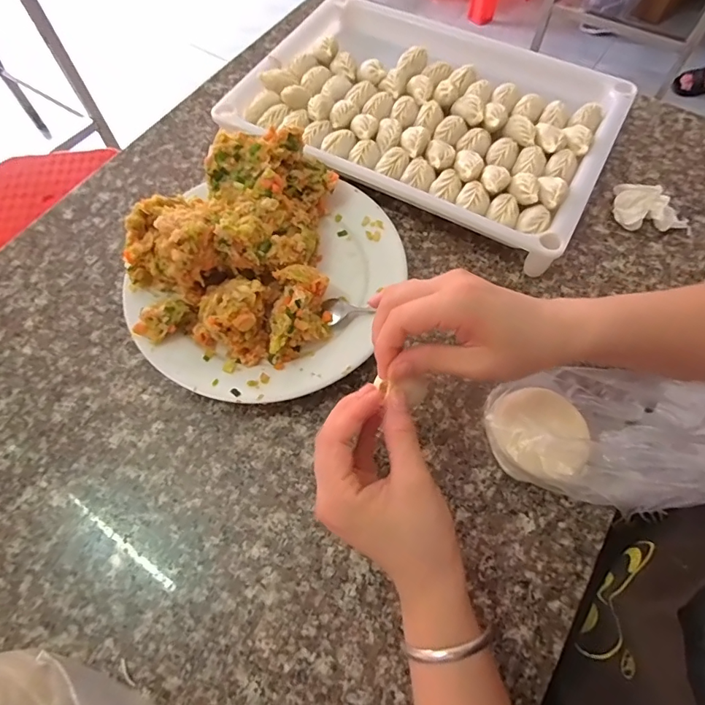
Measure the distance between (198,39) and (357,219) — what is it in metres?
2.21

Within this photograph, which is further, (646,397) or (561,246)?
(561,246)

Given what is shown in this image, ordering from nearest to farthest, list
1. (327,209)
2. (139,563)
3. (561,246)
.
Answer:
1. (139,563)
2. (561,246)
3. (327,209)

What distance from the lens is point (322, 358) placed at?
14.94 inches

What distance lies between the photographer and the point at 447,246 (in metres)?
0.45

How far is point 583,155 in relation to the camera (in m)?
0.45

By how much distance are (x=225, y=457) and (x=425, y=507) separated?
18.1 centimetres

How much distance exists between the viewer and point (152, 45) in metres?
2.24

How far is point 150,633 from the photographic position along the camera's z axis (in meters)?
0.32

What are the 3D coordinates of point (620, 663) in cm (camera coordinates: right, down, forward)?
(16.8, 19.4, 28.5)

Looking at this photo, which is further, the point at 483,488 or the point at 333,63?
the point at 333,63

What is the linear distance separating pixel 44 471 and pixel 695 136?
0.73m

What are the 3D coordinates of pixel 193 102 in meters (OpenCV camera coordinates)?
(-0.192, -0.301, 0.549)

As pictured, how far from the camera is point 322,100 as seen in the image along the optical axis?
0.47 meters

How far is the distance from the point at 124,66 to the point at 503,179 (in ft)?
8.24

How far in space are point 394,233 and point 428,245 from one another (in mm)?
44

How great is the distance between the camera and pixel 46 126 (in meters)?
1.59

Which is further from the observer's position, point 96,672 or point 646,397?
point 646,397

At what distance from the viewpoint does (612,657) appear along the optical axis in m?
0.30

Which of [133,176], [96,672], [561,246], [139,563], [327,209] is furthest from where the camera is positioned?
[133,176]

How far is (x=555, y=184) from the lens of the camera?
42.3cm

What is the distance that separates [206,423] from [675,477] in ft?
1.12

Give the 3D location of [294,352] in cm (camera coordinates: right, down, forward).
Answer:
(-4.9, 0.0, 38.5)
